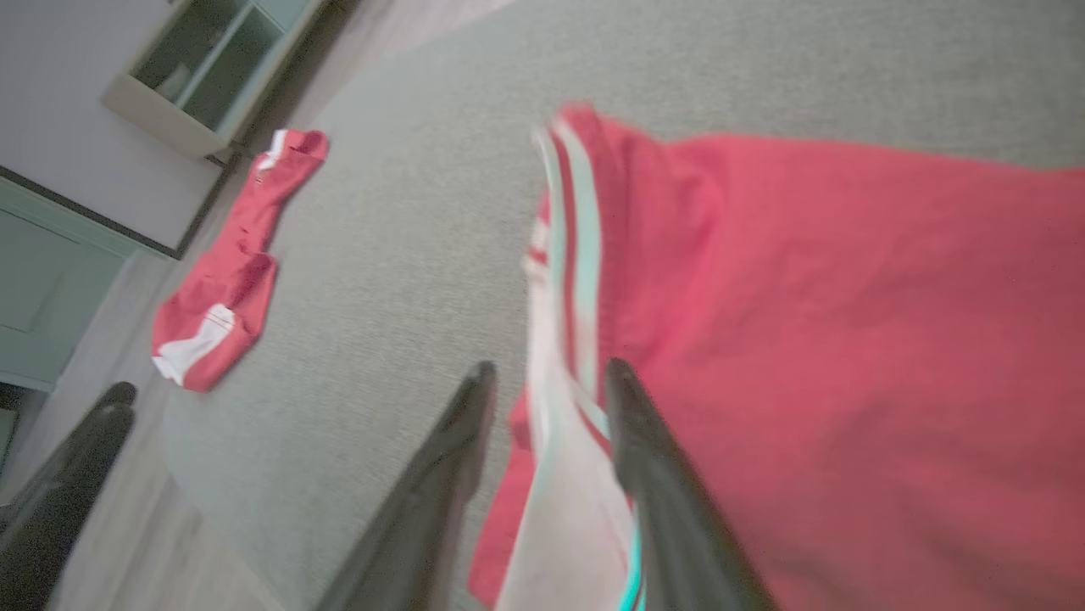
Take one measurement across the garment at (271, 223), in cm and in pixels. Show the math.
Actual size ≈ 27.8 cm
Edge pixels: (172, 379), (326, 139)
Apparent size = sqrt((326 - 172)^2 + (379 - 139)^2) = 285 px
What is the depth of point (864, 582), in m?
0.099
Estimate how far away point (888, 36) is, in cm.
14.8
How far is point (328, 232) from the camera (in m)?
0.353
